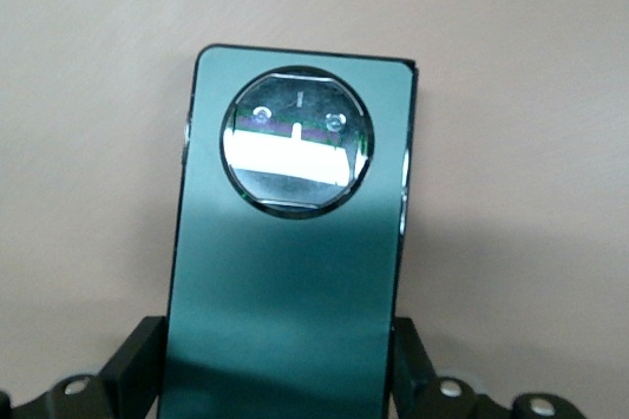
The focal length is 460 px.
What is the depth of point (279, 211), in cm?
13.6
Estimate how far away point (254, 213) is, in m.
0.14
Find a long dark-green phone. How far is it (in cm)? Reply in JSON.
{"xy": [290, 262], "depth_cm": 13.6}
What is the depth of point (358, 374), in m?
0.14
